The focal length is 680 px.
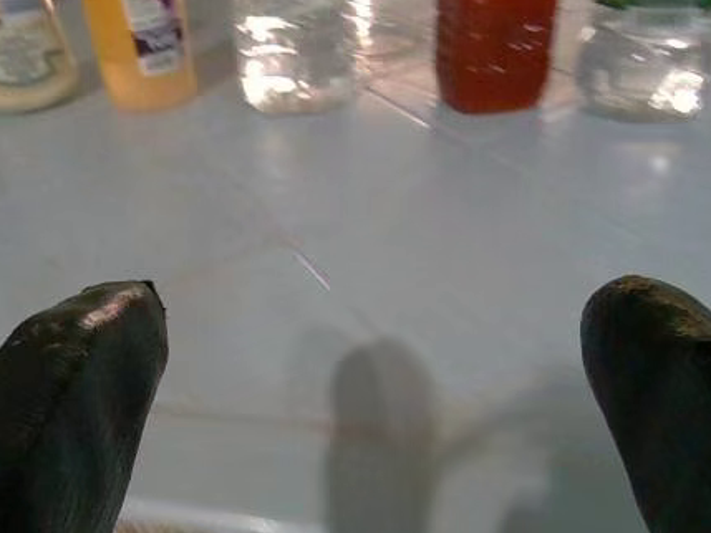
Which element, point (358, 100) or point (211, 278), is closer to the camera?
point (211, 278)

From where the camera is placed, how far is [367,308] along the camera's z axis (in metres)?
0.21

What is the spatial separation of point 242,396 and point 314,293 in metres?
0.05

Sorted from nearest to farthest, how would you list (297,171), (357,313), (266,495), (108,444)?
(108,444) < (266,495) < (357,313) < (297,171)

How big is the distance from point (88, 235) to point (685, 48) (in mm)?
267

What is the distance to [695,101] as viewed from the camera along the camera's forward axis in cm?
31.4

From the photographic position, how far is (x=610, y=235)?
24.2cm

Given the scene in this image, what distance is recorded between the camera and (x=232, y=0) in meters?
0.33

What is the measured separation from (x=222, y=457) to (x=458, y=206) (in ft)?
0.47

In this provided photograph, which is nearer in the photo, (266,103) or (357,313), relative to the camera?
(357,313)

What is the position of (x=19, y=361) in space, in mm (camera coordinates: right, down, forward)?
(-35, 10, 68)

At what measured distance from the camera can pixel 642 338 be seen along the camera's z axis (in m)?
0.09

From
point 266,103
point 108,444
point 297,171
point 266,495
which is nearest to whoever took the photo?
point 108,444

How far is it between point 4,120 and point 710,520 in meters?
0.41

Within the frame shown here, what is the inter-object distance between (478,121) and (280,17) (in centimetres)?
11.0

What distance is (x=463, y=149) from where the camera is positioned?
1.025 feet

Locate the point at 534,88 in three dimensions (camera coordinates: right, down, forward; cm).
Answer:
(8.7, -8.7, 33.3)

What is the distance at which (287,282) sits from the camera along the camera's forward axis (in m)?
0.23

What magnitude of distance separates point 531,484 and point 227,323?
10.3 centimetres

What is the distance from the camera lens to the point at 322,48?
1.114ft

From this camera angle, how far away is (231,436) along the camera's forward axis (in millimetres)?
172

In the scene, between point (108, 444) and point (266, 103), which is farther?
point (266, 103)

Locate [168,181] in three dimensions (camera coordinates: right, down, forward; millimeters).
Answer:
(-85, -39, 302)
